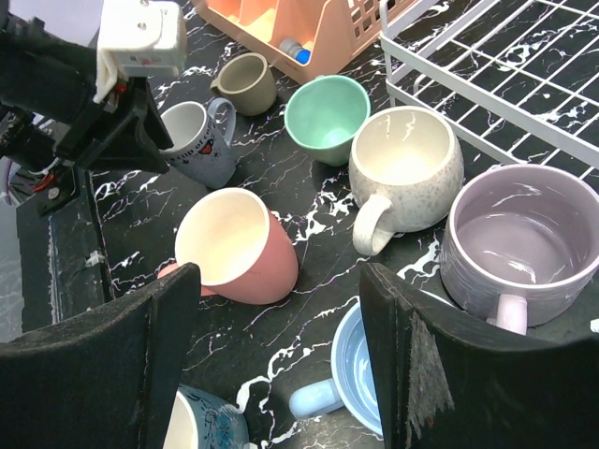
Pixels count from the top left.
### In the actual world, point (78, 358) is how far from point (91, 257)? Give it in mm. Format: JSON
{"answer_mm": 462}

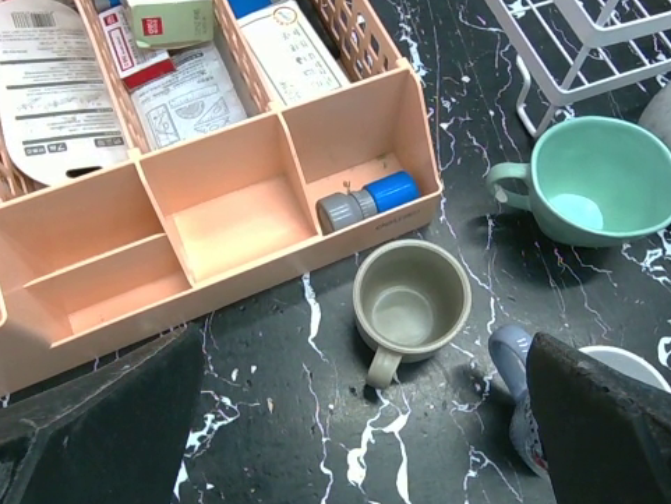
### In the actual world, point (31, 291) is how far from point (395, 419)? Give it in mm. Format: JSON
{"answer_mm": 215}

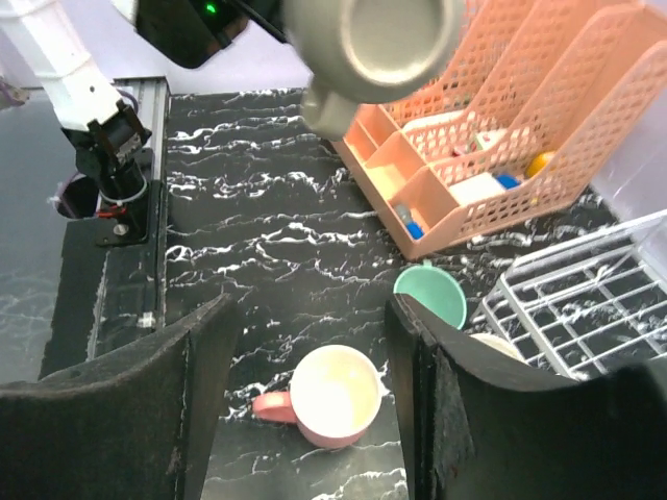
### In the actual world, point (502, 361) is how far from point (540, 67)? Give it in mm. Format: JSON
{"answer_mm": 683}

